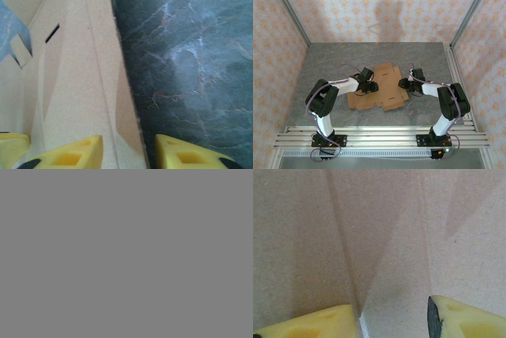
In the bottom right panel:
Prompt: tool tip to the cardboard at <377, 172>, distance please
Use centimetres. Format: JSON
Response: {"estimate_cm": 5.6}

